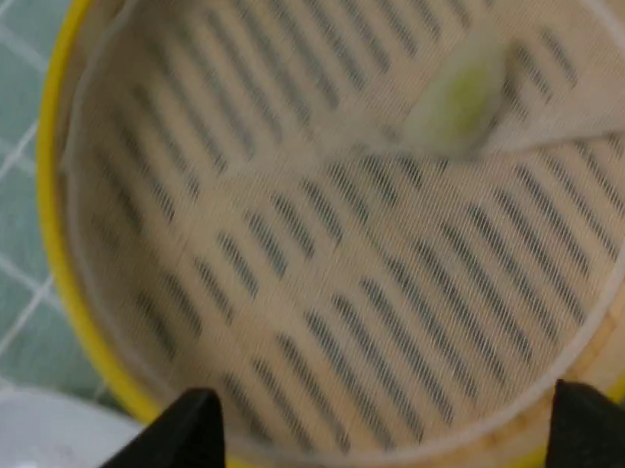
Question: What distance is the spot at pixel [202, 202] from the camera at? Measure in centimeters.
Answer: 30.7 centimetres

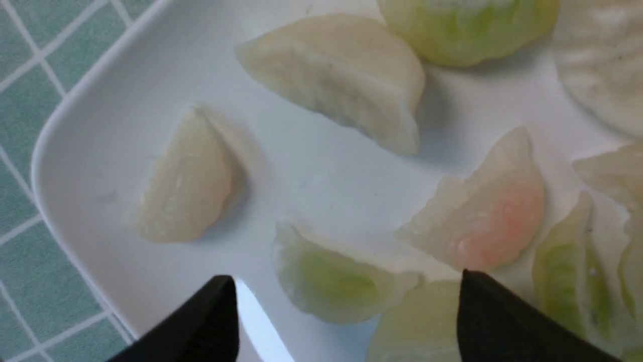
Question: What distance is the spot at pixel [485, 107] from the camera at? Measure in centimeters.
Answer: 13.8 centimetres

